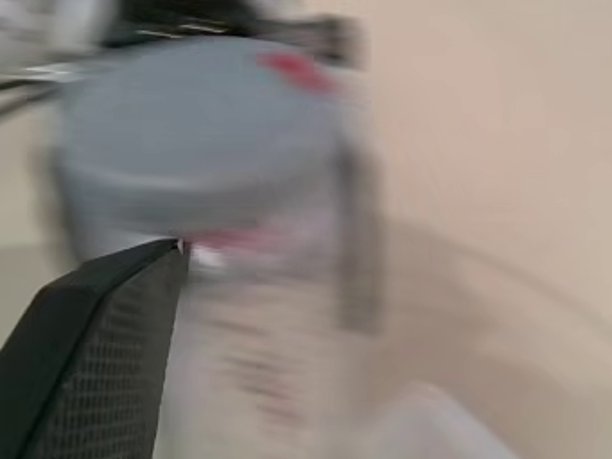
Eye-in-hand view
Using depth, how far is the spot at 121,346 from the spot at 225,112? Answer: 6 cm
What's the range from the camera to the spot at 121,346? Answer: 8 cm
What's the distance to the spot at 225,112 from the camera position? Answer: 13 cm
